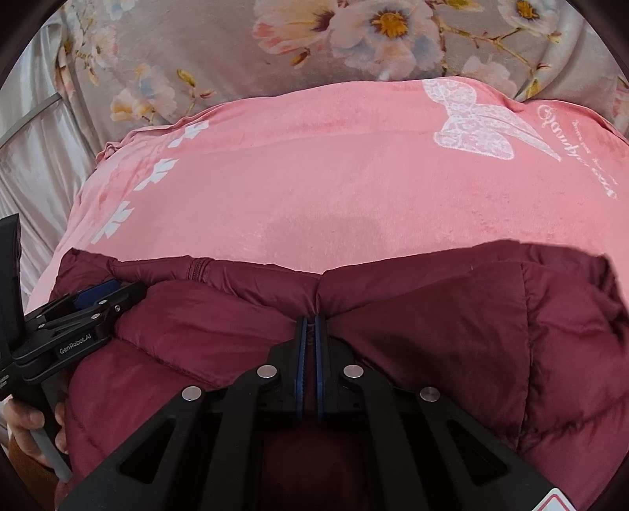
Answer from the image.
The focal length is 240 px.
Point to the jacket. Write 'None' for anything that's not in the picture.
[452, 315]
Tell me how far into the scene the spot at [359, 286] sits, measured from the camera. I need it in centimetres.
12.2
